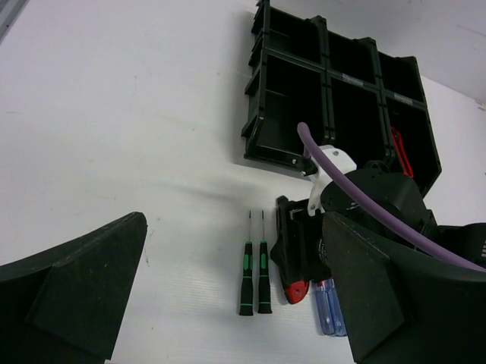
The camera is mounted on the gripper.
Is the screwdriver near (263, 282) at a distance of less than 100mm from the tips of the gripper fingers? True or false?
False
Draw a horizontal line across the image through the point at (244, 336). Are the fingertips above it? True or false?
True
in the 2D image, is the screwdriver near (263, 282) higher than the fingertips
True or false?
False
